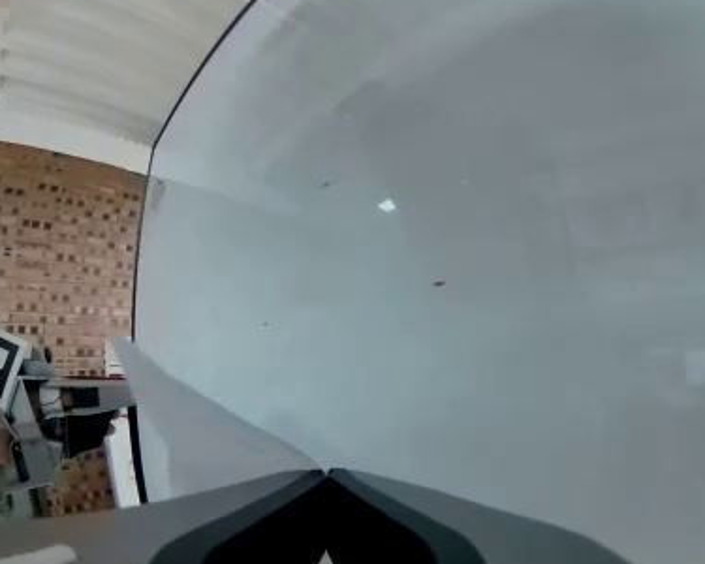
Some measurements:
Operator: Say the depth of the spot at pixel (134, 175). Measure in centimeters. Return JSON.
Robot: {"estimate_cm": 152.3}
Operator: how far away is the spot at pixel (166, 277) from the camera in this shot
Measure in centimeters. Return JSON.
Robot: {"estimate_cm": 36.7}
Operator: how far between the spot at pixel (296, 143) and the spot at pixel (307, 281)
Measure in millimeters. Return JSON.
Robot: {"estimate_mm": 106}
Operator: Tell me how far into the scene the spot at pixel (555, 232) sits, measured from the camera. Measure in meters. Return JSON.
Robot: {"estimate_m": 0.095}
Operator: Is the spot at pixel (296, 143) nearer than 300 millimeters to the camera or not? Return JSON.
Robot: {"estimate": true}
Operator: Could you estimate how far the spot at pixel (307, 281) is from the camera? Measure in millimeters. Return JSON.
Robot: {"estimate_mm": 173}
